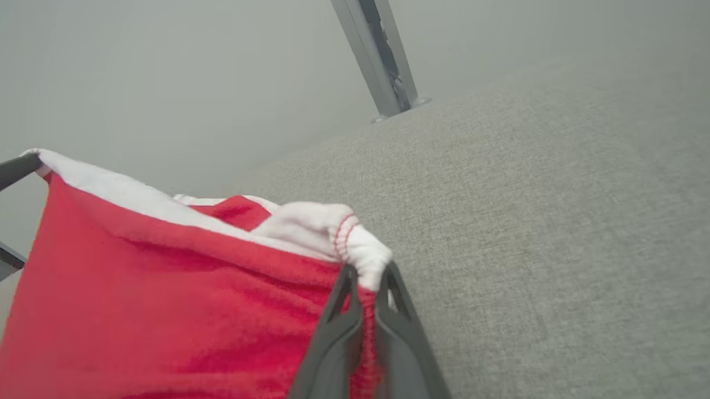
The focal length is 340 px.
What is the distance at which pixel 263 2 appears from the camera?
1.648 ft

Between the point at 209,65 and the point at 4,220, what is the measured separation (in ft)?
2.187

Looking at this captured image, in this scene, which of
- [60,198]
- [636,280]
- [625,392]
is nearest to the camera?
[625,392]

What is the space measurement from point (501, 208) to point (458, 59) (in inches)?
17.84

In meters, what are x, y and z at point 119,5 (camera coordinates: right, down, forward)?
(-0.333, -0.275, 0.511)

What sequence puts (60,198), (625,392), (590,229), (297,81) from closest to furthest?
(625,392) → (590,229) → (60,198) → (297,81)

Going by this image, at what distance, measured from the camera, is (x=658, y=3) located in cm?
46.5

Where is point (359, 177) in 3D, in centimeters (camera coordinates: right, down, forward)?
(0.2, -1.4, 22.7)

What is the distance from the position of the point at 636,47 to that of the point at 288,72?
454 millimetres

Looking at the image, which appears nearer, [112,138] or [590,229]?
[590,229]

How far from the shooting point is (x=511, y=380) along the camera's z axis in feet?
0.309

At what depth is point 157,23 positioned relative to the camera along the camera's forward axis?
52.4 centimetres

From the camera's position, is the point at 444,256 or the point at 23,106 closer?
the point at 444,256

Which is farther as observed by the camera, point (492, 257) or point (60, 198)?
point (60, 198)

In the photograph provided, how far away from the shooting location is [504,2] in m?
0.485

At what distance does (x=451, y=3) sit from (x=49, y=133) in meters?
0.724

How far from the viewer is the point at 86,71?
1.868 ft

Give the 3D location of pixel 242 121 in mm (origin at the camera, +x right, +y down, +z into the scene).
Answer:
(-195, -133, 611)

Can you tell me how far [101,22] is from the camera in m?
0.525

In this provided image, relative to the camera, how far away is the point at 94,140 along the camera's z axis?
64.5cm

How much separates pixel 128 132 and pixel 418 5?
536 millimetres

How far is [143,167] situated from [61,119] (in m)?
0.149

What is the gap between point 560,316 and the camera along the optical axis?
0.336 ft
